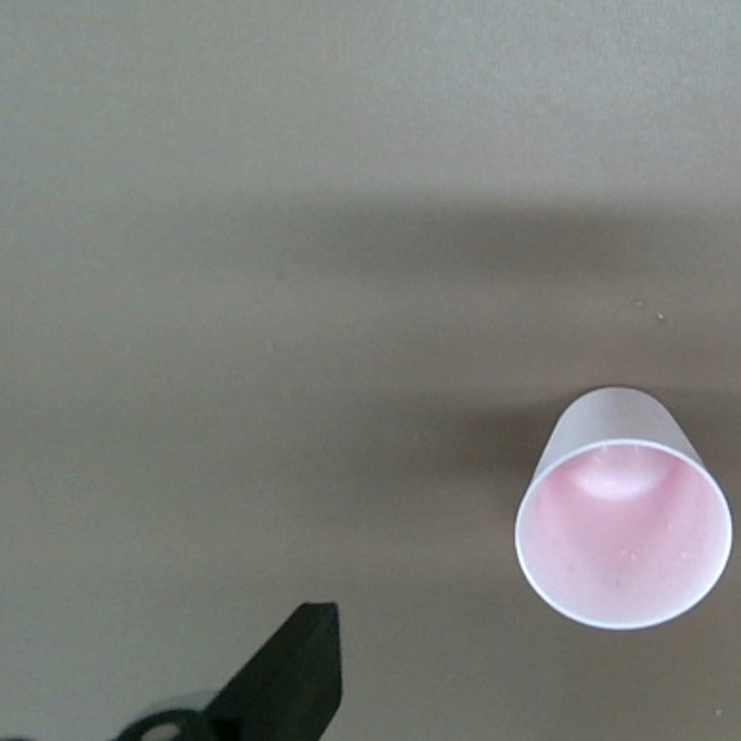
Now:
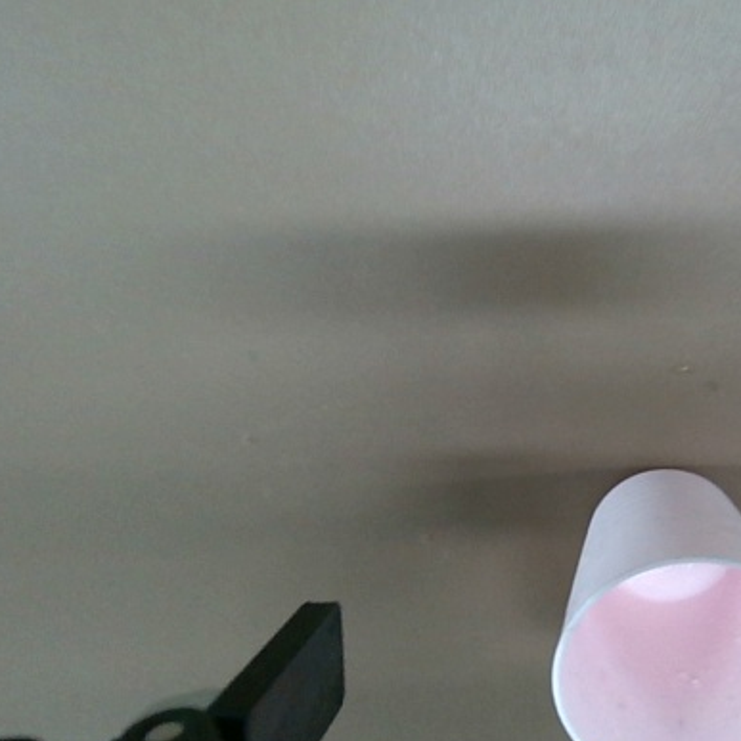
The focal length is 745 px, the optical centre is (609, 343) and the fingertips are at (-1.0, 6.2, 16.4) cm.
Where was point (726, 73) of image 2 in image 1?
[683, 60]
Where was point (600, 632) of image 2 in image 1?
[555, 512]
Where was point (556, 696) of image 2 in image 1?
[516, 546]
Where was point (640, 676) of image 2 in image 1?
[587, 549]
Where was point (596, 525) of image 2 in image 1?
[558, 429]
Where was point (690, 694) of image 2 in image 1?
[627, 564]
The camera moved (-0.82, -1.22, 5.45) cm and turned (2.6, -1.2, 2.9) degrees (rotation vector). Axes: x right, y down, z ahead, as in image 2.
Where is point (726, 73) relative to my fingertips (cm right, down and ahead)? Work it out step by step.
Same point in image 1: (683, 60)
Lens distortion: small
Without the rotation = (683, 60) rotated by (-2.6, 1.2, -2.9) degrees = (684, 94)
Disparity in x = 684 − 726 = -42 px
Pixels from centre = 684 − 609 = 75 px
Depth = (focal length × move right − pixels from centre × move ahead) / disparity = (745 × (-0.82) − 75 × 5.45) / (-42) = (-610.9 − 408.75) / (-42) = -1019.65 / (-42) = 24.3 cm
Right of the camera = (x − centre x) × depth / focal length = (726 − 609) × 24.3 / 745 = 3.8 cm
Down from the camera = (y − centre y) × depth / focal length = (73 − 343) × 24.3 / 745 = -8.8 cm
From the fingertips = (right, down, depth) − fingertips = (3.8, -8.8, 24.3) − (-1.0, 6.2, 16.4) = (4.8, -15.0, 7.9) cm
Is that point where the fingertips would close? no
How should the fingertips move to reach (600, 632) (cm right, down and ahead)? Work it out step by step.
Same point in image 1: (555, 512)
Lens distortion: small
Without the rotation = (555, 512) rotated by (-2.6, 1.2, -2.9) degrees = (580, 550)
Disparity in y = 550 − 632 = -82 px
Pixels from centre = 550 − 343 = 207 px
Depth = (focal length × move down − pixels from centre × move ahead) / disparity = (745 × (-1.22) − 207 × 5.45) / (-82) = (-908.9 − 1128.15) / (-82) = -2037.05 / (-82) = 24.8 cm
Right of the camera = (x − centre x) × depth / focal length = (600 − 609) × 24.8 / 745 = -0.3 cm
Down from the camera = (y − centre y) × depth / focal length = (632 − 343) × 24.8 / 745 = 9.6 cm
From the fingertips = (right, down, depth) − fingertips = (-0.3, 9.6, 24.8) − (-1.0, 6.2, 16.4) = (0.7, 3.4, 8.4) cm
Is that point where the fingertips would close? no
